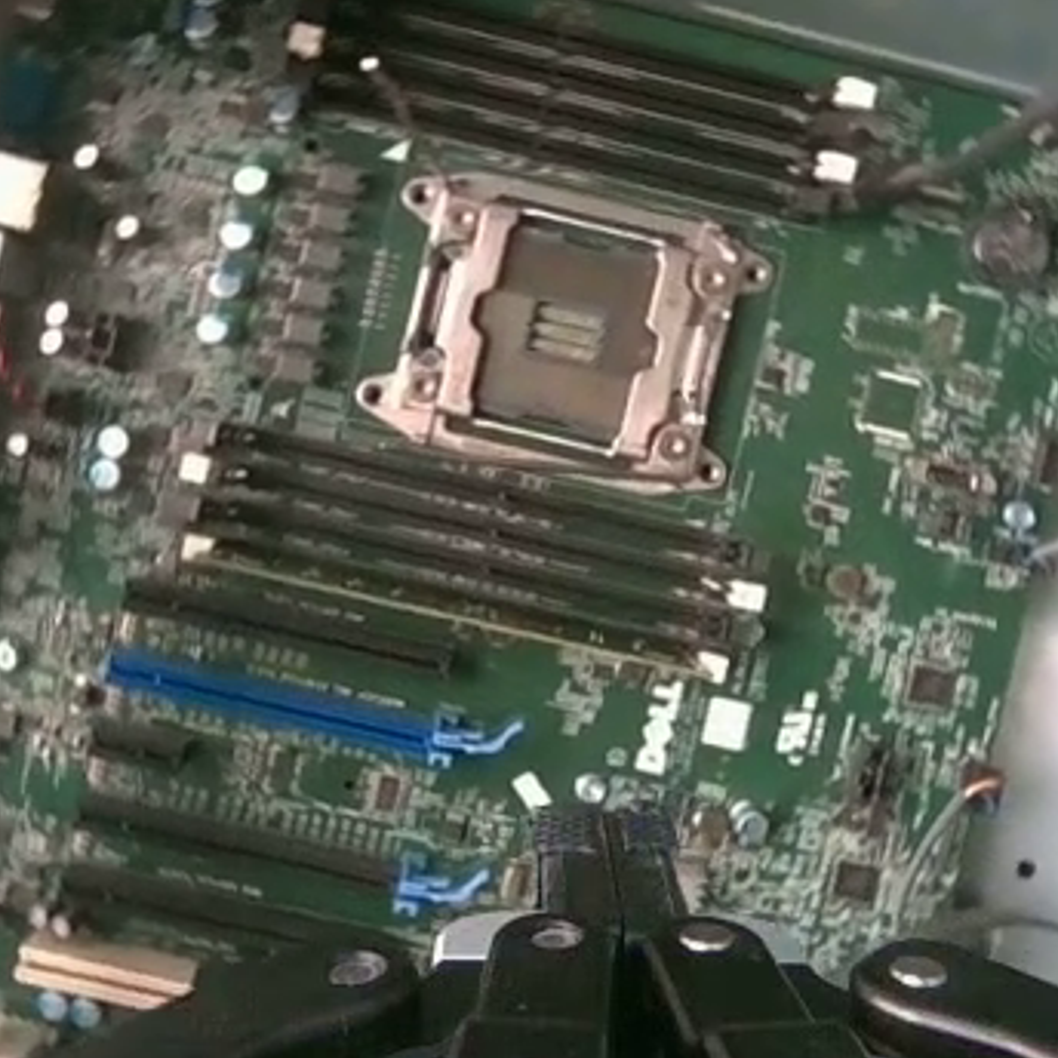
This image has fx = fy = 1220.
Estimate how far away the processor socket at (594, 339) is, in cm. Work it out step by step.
Physical size ≈ 8.5 cm
Edges: (412, 301), (716, 366)
Size in pixels = sqrt((716 - 412)^2 + (366 - 301)^2) = 311 px
Distance from the camera = focal length * physical size / size in pixels = 1220 * 8.5 / 311 = 33.3 cm
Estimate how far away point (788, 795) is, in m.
0.340
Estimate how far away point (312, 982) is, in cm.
9.4
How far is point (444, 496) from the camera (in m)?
0.335
